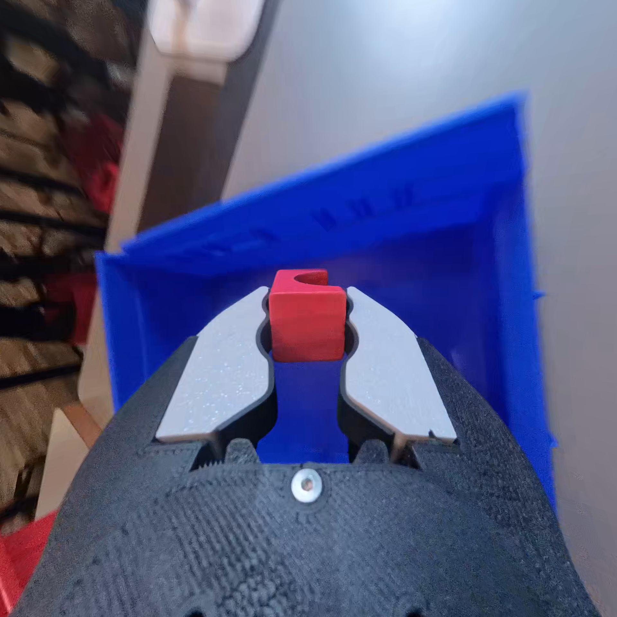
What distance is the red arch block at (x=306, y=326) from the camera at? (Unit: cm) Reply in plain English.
Looks like 10.4cm.
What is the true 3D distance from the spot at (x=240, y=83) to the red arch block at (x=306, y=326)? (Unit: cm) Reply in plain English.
They're about 28.9cm apart.
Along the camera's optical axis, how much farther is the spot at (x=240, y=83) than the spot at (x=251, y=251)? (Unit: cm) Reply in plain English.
Depth difference is 4.1cm.
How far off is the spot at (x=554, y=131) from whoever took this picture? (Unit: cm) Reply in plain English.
I'd estimate 15.9cm.
